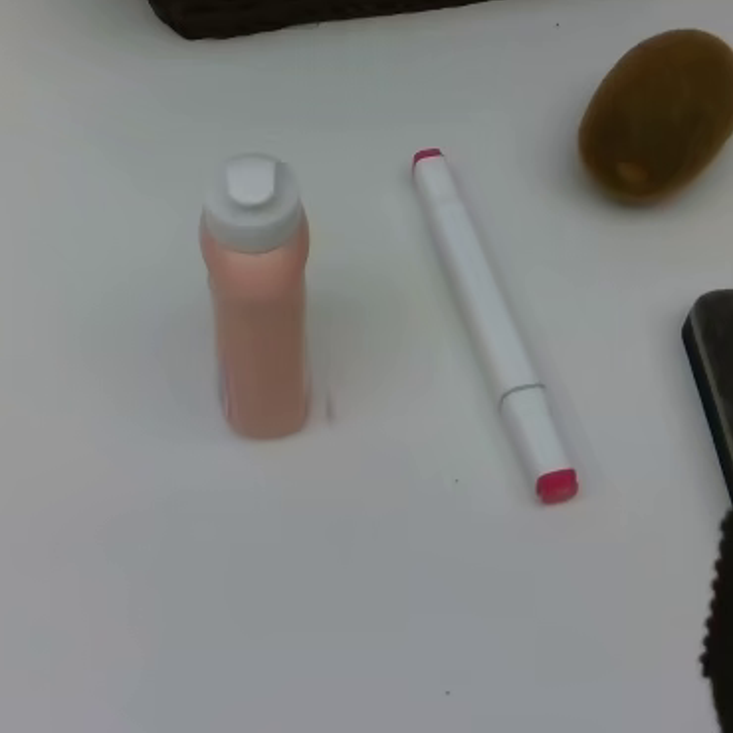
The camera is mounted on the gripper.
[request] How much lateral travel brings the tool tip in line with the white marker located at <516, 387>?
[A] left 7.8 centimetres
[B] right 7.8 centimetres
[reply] [B] right 7.8 centimetres
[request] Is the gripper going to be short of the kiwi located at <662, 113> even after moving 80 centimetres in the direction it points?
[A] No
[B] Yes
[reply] [A] No
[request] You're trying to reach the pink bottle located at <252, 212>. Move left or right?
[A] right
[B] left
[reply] [B] left
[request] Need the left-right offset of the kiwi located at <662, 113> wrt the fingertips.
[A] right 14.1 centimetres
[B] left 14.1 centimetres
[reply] [A] right 14.1 centimetres
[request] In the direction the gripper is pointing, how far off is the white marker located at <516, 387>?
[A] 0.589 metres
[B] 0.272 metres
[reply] [B] 0.272 metres
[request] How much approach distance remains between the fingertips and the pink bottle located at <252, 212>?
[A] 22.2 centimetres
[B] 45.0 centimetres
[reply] [A] 22.2 centimetres
